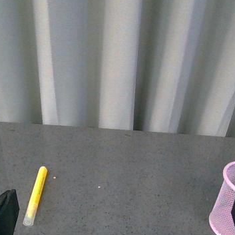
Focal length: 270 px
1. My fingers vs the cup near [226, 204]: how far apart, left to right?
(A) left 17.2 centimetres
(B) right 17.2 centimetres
(B)
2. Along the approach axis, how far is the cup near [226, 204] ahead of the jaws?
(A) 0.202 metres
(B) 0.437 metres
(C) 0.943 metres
(A)
